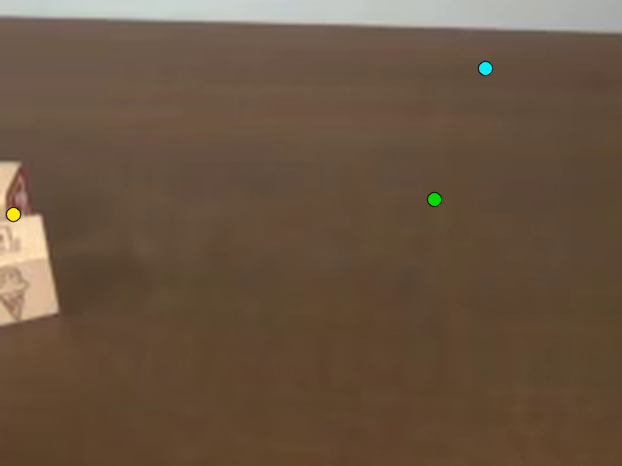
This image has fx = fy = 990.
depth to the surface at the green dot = 0.461m
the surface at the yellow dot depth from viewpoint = 0.421m
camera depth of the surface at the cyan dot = 0.575m
